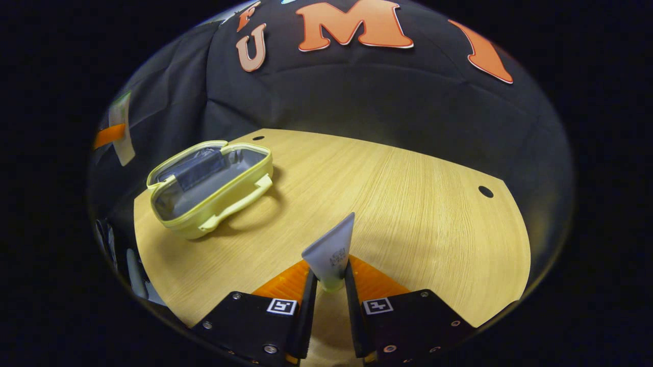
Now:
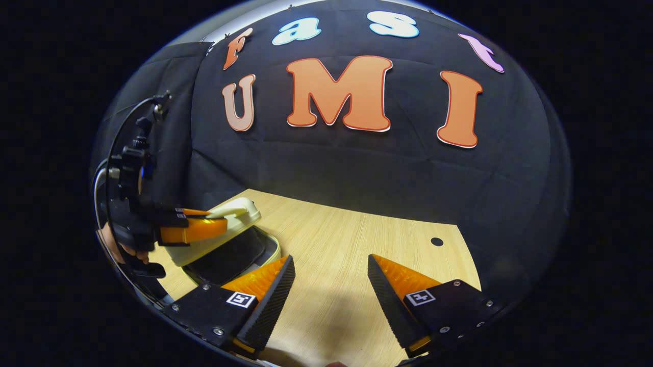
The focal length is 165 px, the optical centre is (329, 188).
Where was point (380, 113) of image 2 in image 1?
[398, 33]
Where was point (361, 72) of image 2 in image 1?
[370, 7]
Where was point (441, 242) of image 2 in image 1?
[490, 194]
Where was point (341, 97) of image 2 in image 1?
[354, 23]
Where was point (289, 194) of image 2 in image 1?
[304, 129]
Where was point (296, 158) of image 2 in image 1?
[310, 83]
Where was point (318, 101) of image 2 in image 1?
[330, 28]
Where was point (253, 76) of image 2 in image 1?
[264, 24]
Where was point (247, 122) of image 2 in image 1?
[259, 60]
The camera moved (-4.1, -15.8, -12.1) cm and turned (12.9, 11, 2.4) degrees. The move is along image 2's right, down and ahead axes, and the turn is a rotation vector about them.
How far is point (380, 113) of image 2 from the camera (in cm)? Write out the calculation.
Same point in image 1: (398, 33)
Lens distortion: too large to triangulate
Depth ≈ 44.5 cm
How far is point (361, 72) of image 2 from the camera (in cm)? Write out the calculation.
Same point in image 1: (370, 7)
Lens distortion: too large to triangulate
Depth ≈ 38.6 cm
